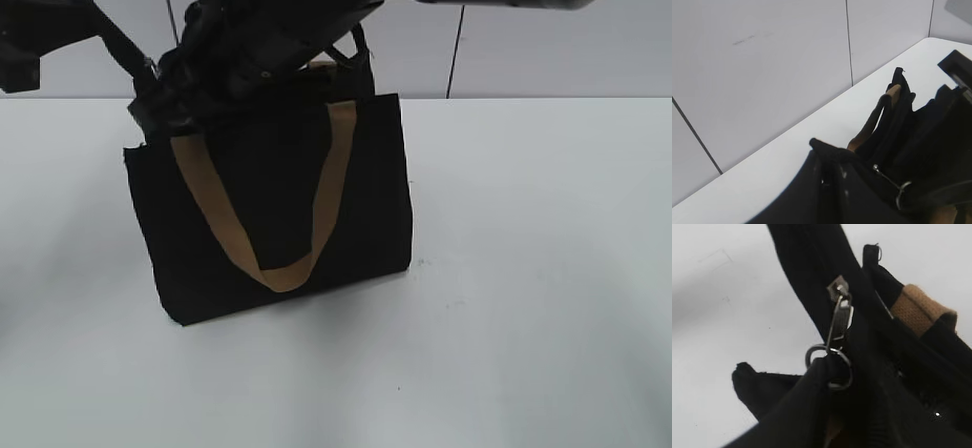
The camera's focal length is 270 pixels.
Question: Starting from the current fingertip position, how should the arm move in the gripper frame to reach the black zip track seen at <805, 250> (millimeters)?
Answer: 14 millimetres left, 58 millimetres up and 7 millimetres back

